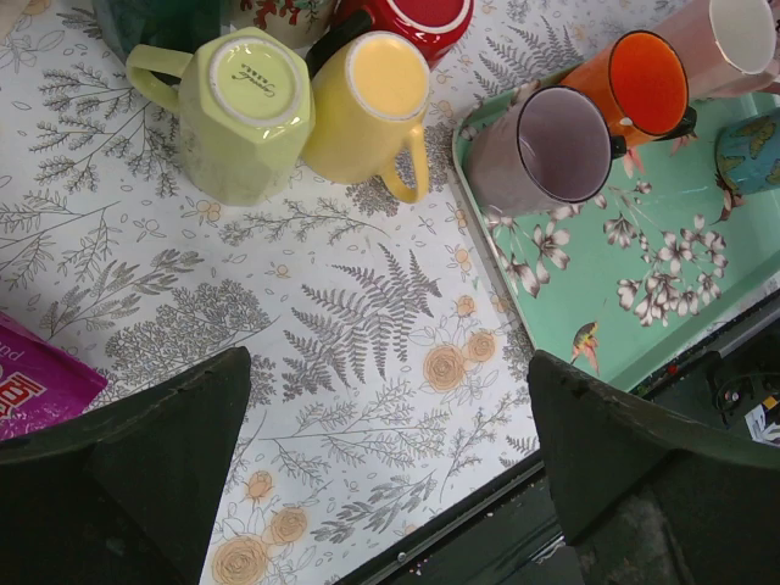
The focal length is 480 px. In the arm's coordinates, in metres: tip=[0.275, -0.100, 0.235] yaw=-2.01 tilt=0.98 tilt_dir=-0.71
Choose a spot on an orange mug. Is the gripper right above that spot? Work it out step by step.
Orange mug: at (635, 79)
Where the gripper would land: (278, 337)
Offset right in the image ≈ 0.288 m
Offset up in the image ≈ 0.228 m
Image right, in the arm's axes = (cos(yaw), sin(yaw)) = (cos(-2.01), sin(-2.01)) = (-0.425, -0.905)
Image up, in the arm's axes = (-sin(yaw), cos(yaw)) = (0.905, -0.425)
Move = offset right × image right + offset up × image up = 0.288 × (-0.425, -0.905) + 0.228 × (0.905, -0.425) = (0.084, -0.358) m
New position = tip + move = (0.275, -0.100) + (0.084, -0.358) = (0.359, -0.458) m
Distance to move = √(0.084² + (-0.358)²) = 0.368 m
Lined up (within 0.02 m)? 0.368 ≥ 0.02, so no
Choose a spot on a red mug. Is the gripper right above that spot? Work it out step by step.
Red mug: at (432, 24)
Where the gripper would land: (278, 337)
Offset right in the image ≈ 0.082 m
Offset up in the image ≈ 0.212 m
Image right, in the arm's axes = (cos(yaw), sin(yaw)) = (cos(-2.01), sin(-2.01)) = (-0.425, -0.905)
Image up, in the arm's axes = (-sin(yaw), cos(yaw)) = (0.905, -0.425)
Move = offset right × image right + offset up × image up = 0.082 × (-0.425, -0.905) + 0.212 × (0.905, -0.425) = (0.157, -0.164) m
New position = tip + move = (0.275, -0.100) + (0.157, -0.164) = (0.432, -0.264) m
Distance to move = √(0.157² + (-0.164)²) = 0.227 m
Lined up (within 0.02 m)? 0.227 ≥ 0.02, so no
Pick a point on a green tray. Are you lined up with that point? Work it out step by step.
Green tray: at (607, 255)
Where the gripper would land: (278, 337)
Offset right in the image ≈ 0.321 m
Offset up in the image ≈ 0.085 m
Image right, in the arm's axes = (cos(yaw), sin(yaw)) = (cos(-2.01), sin(-2.01)) = (-0.425, -0.905)
Image up, in the arm's axes = (-sin(yaw), cos(yaw)) = (0.905, -0.425)
Move = offset right × image right + offset up × image up = 0.321 × (-0.425, -0.905) + 0.085 × (0.905, -0.425) = (-0.059, -0.327) m
New position = tip + move = (0.275, -0.100) + (-0.059, -0.327) = (0.216, -0.427) m
Distance to move = √((-0.059)² + (-0.327)²) = 0.332 m
Lined up (within 0.02 m)? 0.332 ≥ 0.02, so no
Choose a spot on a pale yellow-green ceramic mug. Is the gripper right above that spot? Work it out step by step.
Pale yellow-green ceramic mug: at (241, 102)
Where the gripper would land: (278, 337)
Offset right in the image ≈ -0.039 m
Offset up in the image ≈ 0.125 m
Image right, in the arm's axes = (cos(yaw), sin(yaw)) = (cos(-2.01), sin(-2.01)) = (-0.425, -0.905)
Image up, in the arm's axes = (-sin(yaw), cos(yaw)) = (0.905, -0.425)
Move = offset right × image right + offset up × image up = -0.039 × (-0.425, -0.905) + 0.125 × (0.905, -0.425) = (0.130, -0.018) m
New position = tip + move = (0.275, -0.100) + (0.130, -0.018) = (0.405, -0.118) m
Distance to move = √(0.130² + (-0.018)²) = 0.131 m
Lined up (within 0.02 m)? 0.131 ≥ 0.02, so no
